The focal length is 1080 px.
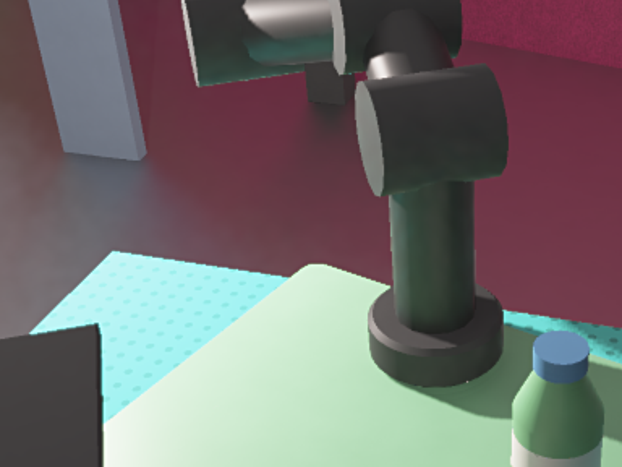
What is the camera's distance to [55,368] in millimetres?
401

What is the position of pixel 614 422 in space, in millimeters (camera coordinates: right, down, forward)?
(206, 128, 717)

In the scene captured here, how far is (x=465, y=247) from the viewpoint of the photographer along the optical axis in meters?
0.735

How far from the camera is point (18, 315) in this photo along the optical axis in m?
2.374

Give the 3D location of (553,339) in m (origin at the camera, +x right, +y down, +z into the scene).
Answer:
(0.131, 0.057, 0.574)

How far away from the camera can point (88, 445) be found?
364mm

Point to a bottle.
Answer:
(559, 433)

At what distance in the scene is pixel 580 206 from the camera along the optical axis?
2558mm

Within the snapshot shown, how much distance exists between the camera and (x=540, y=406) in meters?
0.571

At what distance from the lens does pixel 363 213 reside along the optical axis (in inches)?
103.12

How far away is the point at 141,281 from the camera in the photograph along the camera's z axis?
923 millimetres
